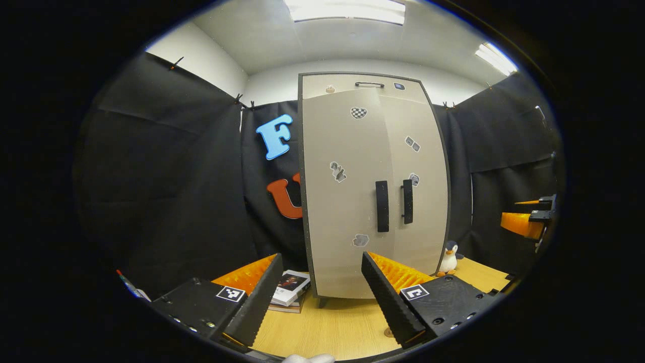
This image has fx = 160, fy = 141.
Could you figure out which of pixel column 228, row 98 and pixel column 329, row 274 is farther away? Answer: pixel column 228, row 98
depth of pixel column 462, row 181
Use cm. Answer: 89.4 centimetres
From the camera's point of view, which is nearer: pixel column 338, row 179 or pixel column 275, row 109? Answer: pixel column 338, row 179
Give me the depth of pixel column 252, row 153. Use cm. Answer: 107.8 centimetres
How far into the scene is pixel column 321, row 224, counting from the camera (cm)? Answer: 44.9 centimetres
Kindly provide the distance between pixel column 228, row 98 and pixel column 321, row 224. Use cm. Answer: 113.5 centimetres
